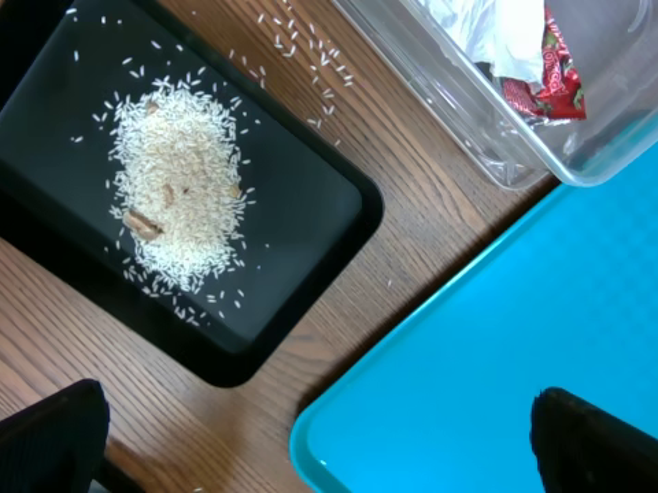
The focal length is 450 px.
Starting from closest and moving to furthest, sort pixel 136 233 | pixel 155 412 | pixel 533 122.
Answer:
pixel 533 122, pixel 136 233, pixel 155 412

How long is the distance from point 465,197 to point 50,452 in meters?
0.317

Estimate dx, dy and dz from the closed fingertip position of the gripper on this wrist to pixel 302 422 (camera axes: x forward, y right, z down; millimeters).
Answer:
(266, -20, 109)

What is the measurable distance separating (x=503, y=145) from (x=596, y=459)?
0.946 ft

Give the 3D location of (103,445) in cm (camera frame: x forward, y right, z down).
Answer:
(9.5, -4.9, 4.3)

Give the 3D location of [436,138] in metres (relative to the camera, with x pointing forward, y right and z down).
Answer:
(0.334, 0.080, -0.080)

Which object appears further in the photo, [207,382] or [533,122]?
[207,382]

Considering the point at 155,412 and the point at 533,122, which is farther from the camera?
the point at 155,412

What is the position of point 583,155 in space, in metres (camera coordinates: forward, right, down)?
(0.318, 0.181, -0.065)

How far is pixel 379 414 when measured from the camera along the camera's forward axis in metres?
0.371

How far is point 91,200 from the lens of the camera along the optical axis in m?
0.329

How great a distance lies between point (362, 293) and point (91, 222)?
0.214 meters

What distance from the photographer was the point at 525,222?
342mm

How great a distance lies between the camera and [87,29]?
30.6 cm

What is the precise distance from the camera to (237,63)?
31.7cm

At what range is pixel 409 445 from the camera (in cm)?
37.9

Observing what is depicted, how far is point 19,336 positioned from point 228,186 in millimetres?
207

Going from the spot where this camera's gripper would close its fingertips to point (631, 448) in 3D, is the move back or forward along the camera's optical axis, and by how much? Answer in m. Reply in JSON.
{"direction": "back", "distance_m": 0.027}

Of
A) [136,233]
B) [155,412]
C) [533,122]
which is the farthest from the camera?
[155,412]

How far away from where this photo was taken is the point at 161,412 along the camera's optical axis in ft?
1.201

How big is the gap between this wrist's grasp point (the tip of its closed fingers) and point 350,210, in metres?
0.254

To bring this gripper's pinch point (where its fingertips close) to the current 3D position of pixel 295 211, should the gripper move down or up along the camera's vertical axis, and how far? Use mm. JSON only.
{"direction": "up", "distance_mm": 61}

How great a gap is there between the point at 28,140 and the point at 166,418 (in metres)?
0.241

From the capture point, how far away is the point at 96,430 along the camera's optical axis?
0.091 m

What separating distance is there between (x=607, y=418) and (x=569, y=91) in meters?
0.282

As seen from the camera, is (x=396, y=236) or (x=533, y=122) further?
(x=396, y=236)

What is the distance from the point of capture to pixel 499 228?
0.348 meters
